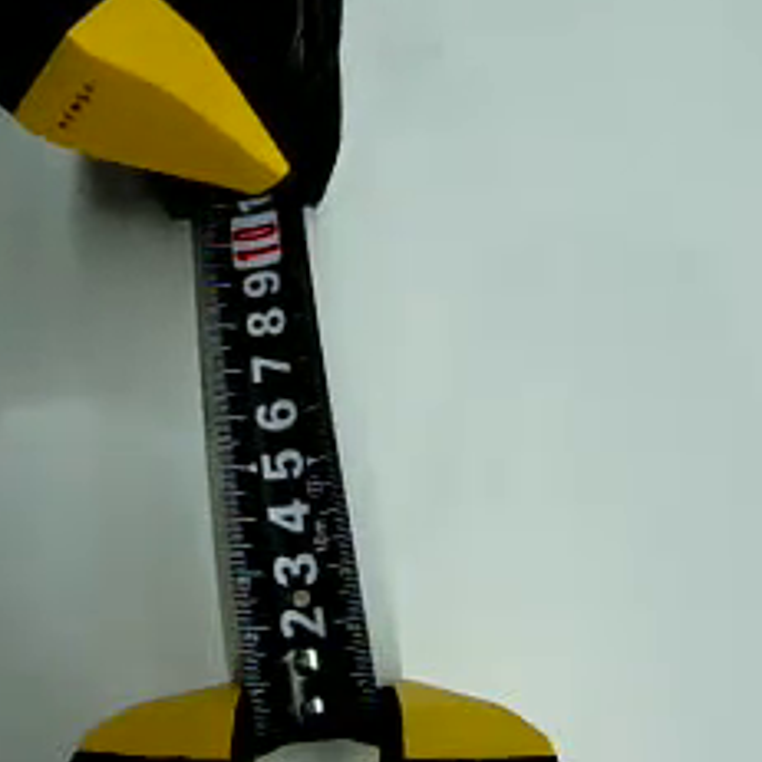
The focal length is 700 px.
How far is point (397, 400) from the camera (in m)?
0.150
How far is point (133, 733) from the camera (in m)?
0.081
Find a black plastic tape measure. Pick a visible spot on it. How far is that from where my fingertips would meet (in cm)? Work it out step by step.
Where the fingertips would meet: at (339, 653), depth ~ 12.5 cm
Black plastic tape measure: at (285, 539), depth ~ 11.8 cm
Ahead = object depth - fingertip depth = 11.8 - 12.5 = -0.7 cm
Right of the fingertips ~ -1.0 cm
Down from the fingertips ~ -2.6 cm
Total distance = sqrt(ahead**2 + right**2 + down**2) = sqrt((-0.7)**2 + (-1.0)**2 + (-2.6)**2) = 2.9 cm
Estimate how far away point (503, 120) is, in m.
0.177
